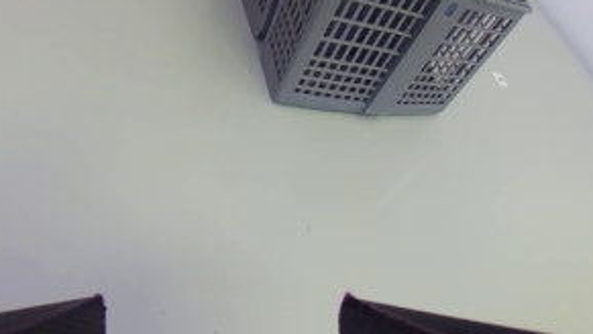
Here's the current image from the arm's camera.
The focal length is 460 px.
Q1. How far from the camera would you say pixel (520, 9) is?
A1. Around 0.259 m.

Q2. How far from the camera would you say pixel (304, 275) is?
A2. Around 0.238 m.

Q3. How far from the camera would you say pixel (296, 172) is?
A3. Around 0.274 m.

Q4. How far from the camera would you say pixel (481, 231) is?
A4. Around 0.305 m.

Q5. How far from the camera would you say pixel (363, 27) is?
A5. Around 0.254 m.

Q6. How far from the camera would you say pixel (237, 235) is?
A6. Around 0.238 m.

